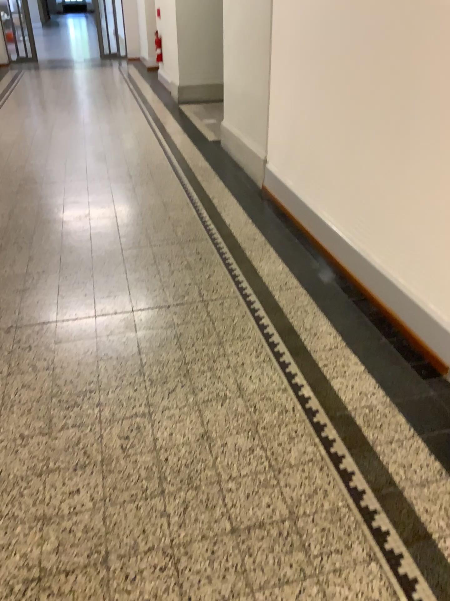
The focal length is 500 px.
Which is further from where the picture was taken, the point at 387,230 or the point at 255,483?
the point at 387,230

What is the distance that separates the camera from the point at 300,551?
1566 mm

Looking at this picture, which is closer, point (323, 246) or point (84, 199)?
point (323, 246)

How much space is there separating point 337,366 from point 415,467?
613 mm

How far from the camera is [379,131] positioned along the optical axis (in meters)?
2.57

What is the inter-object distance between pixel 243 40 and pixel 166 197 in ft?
4.92

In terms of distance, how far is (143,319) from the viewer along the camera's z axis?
270 cm

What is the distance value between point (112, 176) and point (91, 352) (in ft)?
9.09

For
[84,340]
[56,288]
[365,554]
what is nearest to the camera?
[365,554]

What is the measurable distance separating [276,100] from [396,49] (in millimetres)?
1681

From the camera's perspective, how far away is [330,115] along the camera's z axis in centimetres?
308

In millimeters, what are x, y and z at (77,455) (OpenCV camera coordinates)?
(-558, 613, 1901)

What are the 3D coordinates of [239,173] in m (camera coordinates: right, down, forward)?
(0.15, -1.16, 4.85)

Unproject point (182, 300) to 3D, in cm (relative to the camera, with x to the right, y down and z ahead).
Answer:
(-24, 4, 286)

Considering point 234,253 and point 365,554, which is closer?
point 365,554

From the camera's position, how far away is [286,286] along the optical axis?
2.98 meters

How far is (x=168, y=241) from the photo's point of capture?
11.6 ft

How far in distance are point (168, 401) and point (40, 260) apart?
1.68 m

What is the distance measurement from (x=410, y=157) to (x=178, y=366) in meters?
1.47

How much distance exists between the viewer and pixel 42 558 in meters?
1.55

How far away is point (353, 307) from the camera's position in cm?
280

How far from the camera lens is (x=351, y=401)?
214 centimetres

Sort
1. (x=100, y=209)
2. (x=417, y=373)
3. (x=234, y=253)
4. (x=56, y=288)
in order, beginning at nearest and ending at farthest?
1. (x=417, y=373)
2. (x=56, y=288)
3. (x=234, y=253)
4. (x=100, y=209)
